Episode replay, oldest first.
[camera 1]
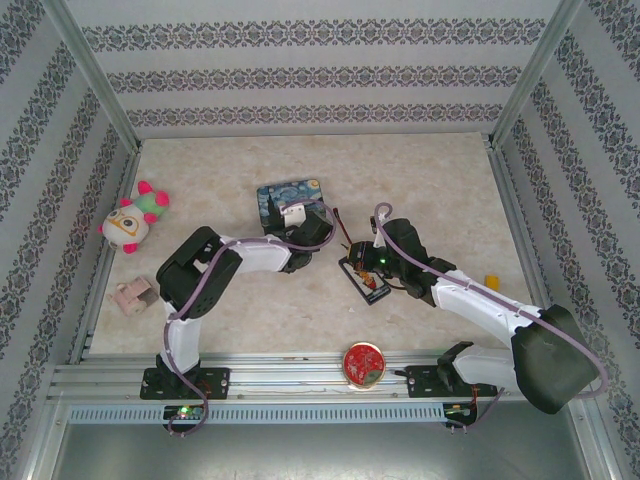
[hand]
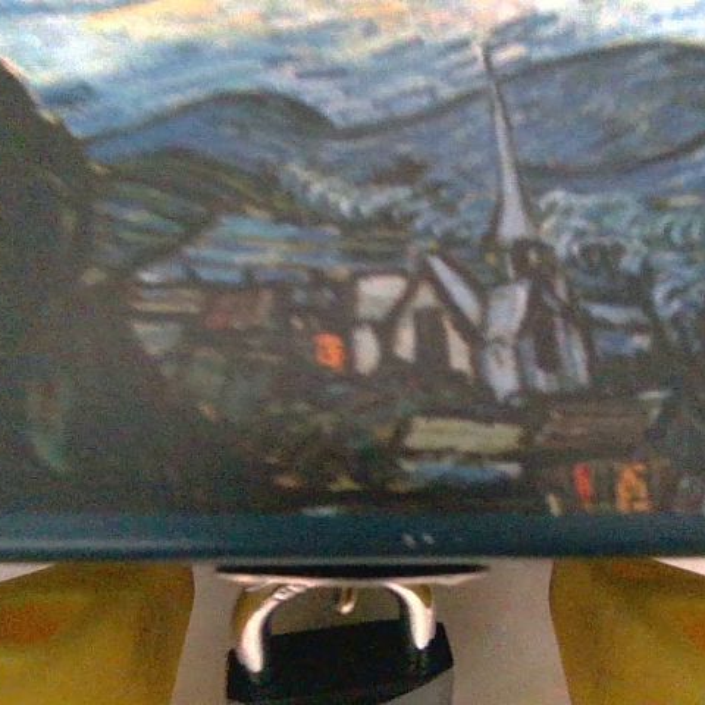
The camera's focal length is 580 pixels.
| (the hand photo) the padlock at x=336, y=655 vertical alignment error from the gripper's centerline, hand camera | 4 mm down |
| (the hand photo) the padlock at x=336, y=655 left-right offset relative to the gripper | 5 mm to the left |
